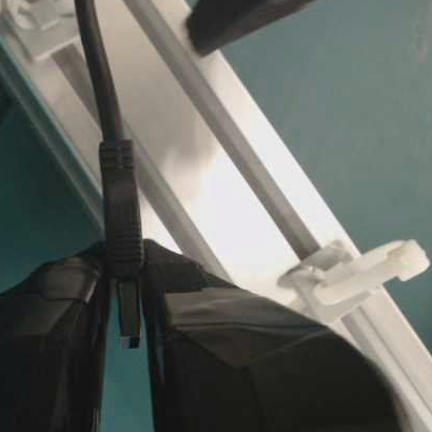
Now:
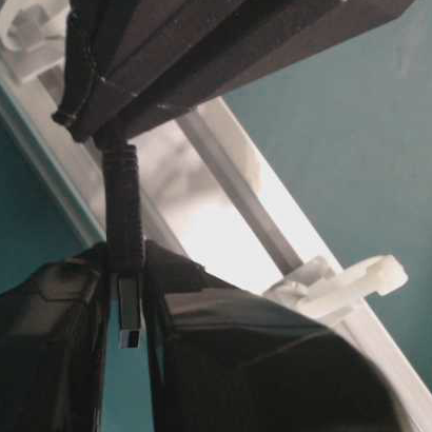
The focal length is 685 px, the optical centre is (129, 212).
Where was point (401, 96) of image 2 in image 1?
[421, 77]
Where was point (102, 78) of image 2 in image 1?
moved
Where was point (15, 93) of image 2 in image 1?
[29, 73]
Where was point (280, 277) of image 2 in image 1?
[297, 261]
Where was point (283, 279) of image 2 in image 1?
[300, 264]
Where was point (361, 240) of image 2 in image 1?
[379, 224]
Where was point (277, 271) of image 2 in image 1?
[294, 255]
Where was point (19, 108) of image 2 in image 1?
[32, 88]
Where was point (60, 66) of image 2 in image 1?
[75, 45]
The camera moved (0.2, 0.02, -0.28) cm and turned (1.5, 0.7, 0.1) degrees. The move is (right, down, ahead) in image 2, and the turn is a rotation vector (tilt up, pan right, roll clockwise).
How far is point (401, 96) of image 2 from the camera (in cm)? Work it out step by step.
Same point in image 1: (421, 77)
Lens distortion: small
Without the rotation = (421, 77) rotated by (-1.5, -0.7, -0.1) degrees = (410, 96)
Parallax in x = 410 − 401 = 9 px, too small to triangulate
Estimated depth ≈ 25.4 cm
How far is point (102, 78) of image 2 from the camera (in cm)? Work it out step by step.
Same point in image 1: it moved, so can't triangulate
Estimated depth ≈ 13.0 cm
